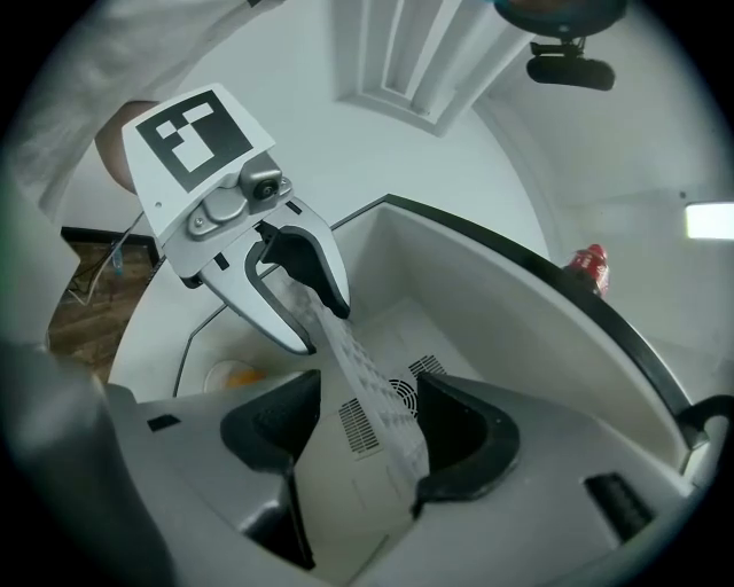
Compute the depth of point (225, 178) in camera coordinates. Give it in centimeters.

7.3

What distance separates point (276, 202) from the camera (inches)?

4.5

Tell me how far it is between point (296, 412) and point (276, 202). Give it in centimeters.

13.6

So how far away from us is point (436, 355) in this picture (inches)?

10.8

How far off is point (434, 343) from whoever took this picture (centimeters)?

28.9

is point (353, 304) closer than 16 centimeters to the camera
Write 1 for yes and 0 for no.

0

